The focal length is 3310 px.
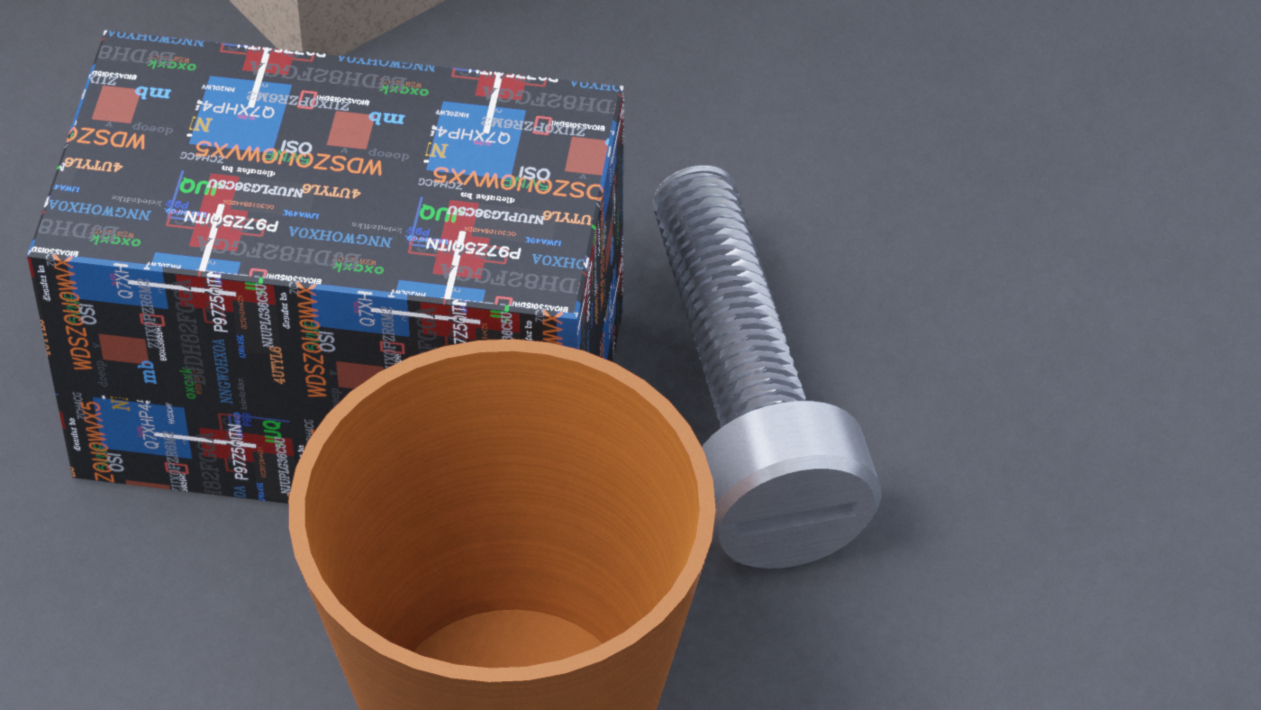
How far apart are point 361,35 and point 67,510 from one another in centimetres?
15.4

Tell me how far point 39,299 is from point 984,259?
22.3 cm

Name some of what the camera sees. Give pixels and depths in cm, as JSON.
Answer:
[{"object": "bolt", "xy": [768, 433], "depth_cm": 68.9}, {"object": "box", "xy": [304, 244], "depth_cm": 67.0}]

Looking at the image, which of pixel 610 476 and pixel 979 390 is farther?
pixel 979 390

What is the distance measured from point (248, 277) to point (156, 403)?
50 mm

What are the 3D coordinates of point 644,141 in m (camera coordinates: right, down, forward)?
(0.003, -0.051, 0.792)

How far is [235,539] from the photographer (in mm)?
717

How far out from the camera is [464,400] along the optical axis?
66.0 cm

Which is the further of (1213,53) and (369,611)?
(1213,53)

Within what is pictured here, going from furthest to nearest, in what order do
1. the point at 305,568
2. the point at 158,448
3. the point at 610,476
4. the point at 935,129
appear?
the point at 935,129, the point at 158,448, the point at 610,476, the point at 305,568

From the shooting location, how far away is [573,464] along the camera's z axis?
2.197 ft

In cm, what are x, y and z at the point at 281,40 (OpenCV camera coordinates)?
(-8.5, -7.7, 80.6)

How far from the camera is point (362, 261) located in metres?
0.67

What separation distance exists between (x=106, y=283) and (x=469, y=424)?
0.08 metres

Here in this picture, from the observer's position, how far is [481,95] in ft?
2.29

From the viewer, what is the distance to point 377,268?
66.6 cm

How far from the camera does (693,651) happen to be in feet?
2.29

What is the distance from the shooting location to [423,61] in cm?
80.9
